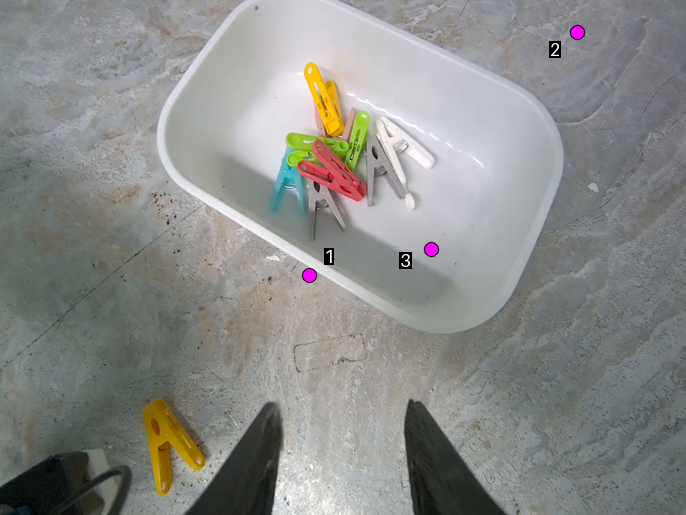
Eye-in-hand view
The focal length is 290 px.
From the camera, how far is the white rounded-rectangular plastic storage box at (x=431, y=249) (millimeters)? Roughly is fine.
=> 237 millimeters
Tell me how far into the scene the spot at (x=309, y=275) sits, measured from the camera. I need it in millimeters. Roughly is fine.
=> 233 millimeters
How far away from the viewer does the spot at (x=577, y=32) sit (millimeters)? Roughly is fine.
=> 285 millimeters
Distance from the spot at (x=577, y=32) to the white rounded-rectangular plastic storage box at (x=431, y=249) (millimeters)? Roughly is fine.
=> 259 millimeters
